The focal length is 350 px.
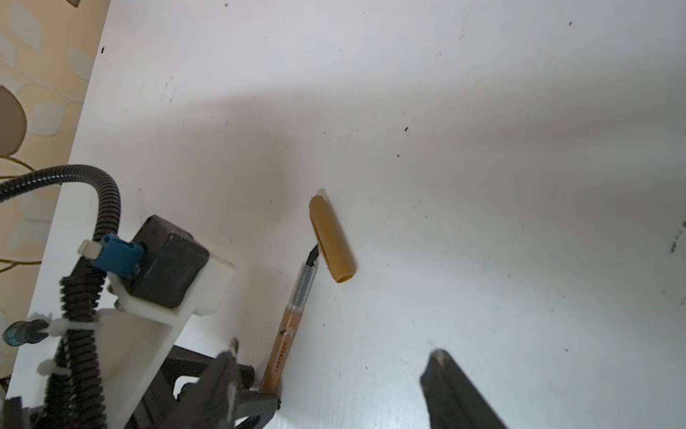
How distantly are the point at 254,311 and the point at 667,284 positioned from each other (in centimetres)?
24.3

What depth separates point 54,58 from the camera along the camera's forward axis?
605 mm

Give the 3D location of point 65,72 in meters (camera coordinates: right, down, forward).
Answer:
(-0.533, -0.255, 0.620)

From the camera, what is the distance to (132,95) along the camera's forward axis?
47.7cm

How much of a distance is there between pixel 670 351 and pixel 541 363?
1.83 inches

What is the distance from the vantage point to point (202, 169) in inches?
13.69

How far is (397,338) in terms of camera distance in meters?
0.211

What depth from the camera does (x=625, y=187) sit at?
0.159 m

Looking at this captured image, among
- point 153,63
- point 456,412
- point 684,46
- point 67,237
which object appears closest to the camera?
point 456,412

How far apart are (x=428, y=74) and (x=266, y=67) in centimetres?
16.6

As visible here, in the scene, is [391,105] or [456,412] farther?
[391,105]

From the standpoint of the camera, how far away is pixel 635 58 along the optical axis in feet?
0.529

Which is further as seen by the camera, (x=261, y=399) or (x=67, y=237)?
(x=67, y=237)

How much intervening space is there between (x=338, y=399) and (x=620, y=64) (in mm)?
229

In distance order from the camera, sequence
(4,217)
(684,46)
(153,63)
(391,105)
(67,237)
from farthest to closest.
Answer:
1. (4,217)
2. (67,237)
3. (153,63)
4. (391,105)
5. (684,46)

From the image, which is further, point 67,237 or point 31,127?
point 31,127

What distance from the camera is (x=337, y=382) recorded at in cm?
22.9

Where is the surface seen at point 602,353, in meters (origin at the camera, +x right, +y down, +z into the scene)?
(0.110, 0.055, 0.159)

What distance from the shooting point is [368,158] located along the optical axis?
0.777ft

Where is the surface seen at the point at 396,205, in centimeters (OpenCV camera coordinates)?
(3.4, -0.6, 22.1)

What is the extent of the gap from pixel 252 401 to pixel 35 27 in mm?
744

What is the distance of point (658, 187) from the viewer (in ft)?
0.502

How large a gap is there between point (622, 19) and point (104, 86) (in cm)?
66.7
